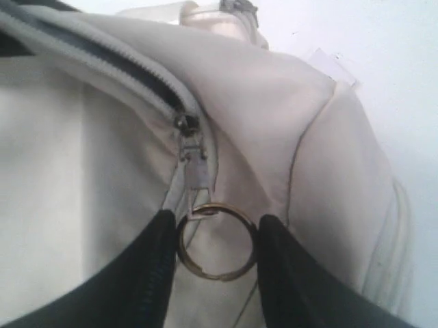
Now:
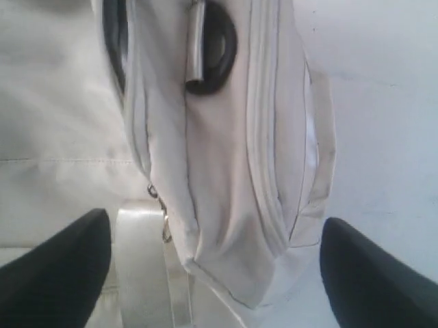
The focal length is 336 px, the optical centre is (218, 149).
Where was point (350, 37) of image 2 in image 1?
[416, 166]
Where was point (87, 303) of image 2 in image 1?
on the gripper
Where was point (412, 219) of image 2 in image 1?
out of view
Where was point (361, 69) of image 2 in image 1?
[428, 212]
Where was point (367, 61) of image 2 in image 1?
[436, 203]
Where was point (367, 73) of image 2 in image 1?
[435, 219]
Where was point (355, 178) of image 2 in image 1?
out of view
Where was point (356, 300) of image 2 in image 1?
on the gripper
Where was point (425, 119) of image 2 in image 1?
out of view
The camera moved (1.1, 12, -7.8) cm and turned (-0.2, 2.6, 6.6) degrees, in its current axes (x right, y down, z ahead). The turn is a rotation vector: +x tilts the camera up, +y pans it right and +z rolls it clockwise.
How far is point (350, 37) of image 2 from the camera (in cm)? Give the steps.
Same point in image 1: (416, 166)
Lens distortion: small
Corrected for the turn = (416, 166) rotated by (0.2, -2.6, -6.6) degrees = (397, 143)
Disparity in y = 143 - 37 = 106 px
Pixels from centre = 143 - 149 = -6 px
Depth = (focal length * move down - pixels from centre * move ahead) / disparity = (336 * 12 - (-6) * (-7.8)) / 106 = (4032 - 46.8) / 106 = 3985.2 / 106 = 37.6 cm
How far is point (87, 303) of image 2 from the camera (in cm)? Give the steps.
Same point in image 1: it moves with the camera, so can't triangulate
Depth by eye ~ 10.3 cm
